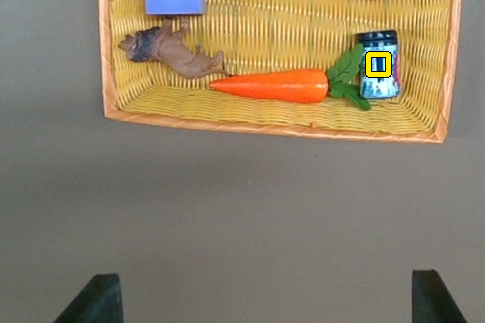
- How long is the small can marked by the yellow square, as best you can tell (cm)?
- 7.8 cm
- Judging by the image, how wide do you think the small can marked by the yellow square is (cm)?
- 4.3 cm
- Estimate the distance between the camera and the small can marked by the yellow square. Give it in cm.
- 57.1 cm
